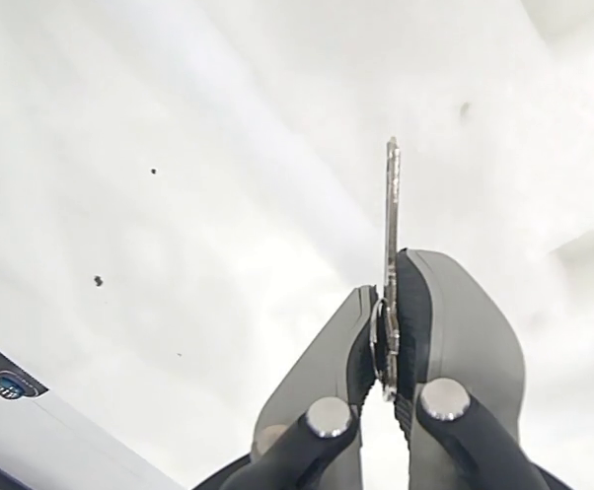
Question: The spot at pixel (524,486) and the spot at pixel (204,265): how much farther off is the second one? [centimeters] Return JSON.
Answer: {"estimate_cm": 16.3}

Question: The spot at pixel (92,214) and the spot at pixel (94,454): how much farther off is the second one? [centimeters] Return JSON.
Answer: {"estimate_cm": 135.9}

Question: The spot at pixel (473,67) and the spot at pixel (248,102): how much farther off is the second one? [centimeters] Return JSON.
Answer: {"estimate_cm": 6.4}

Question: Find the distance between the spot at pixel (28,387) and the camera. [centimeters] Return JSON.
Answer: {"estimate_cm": 79.5}

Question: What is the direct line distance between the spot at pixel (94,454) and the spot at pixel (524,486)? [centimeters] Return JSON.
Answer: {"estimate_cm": 178.3}

